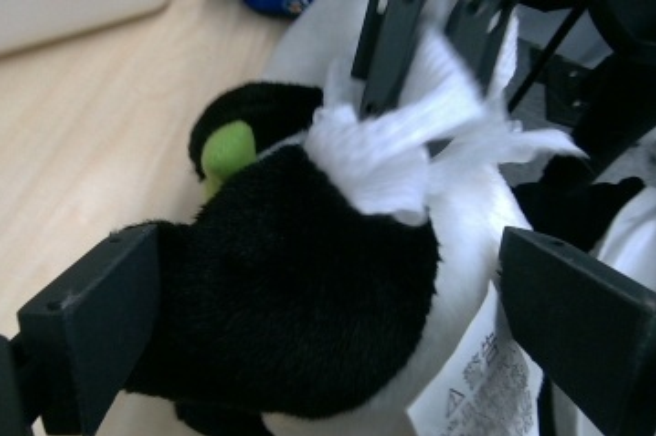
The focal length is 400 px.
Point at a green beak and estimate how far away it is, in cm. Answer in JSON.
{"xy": [229, 150], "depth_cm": 11.3}
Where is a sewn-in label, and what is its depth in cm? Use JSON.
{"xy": [474, 391], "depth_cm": 9.8}
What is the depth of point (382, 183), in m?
0.090
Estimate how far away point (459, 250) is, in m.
0.110
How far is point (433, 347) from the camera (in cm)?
10.2
